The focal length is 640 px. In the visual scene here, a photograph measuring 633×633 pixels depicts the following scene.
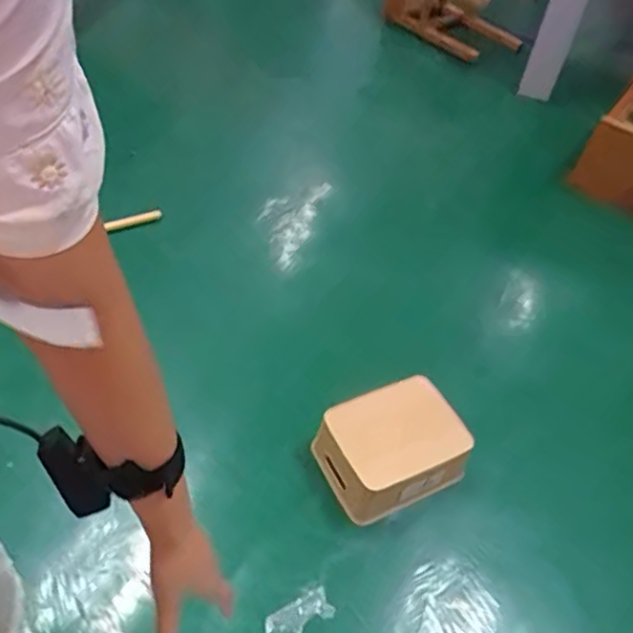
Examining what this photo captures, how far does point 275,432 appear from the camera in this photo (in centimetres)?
149.4

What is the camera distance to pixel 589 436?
52.50 inches

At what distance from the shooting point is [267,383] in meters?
1.605

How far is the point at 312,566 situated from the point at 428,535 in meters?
0.219

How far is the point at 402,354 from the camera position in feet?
4.797

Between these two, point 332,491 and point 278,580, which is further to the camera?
point 332,491

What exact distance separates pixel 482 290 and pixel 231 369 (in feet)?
2.730

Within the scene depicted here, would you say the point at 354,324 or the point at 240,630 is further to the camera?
the point at 354,324

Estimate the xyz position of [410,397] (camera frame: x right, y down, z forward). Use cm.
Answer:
(16.8, 14.6, 114.3)

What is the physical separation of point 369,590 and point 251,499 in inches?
9.89

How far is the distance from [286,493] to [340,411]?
0.182 m

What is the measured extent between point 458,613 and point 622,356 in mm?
934

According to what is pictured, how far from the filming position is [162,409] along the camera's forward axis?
45.0cm

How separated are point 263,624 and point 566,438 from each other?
0.737 metres

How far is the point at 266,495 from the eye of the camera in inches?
44.54

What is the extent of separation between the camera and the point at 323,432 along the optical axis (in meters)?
1.115

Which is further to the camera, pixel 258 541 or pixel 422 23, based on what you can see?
pixel 422 23

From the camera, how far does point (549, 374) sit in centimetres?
176.4

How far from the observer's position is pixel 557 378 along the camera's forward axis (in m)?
1.747

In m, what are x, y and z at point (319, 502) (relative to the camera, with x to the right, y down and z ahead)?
(0.005, 0.332, 1.134)

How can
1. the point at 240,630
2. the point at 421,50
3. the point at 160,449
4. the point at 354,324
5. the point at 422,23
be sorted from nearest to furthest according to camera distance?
the point at 160,449 < the point at 240,630 < the point at 354,324 < the point at 422,23 < the point at 421,50

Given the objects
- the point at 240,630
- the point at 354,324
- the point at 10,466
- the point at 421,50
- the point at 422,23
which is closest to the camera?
the point at 240,630

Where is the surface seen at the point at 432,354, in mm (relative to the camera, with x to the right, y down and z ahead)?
(260, 86, 1430)
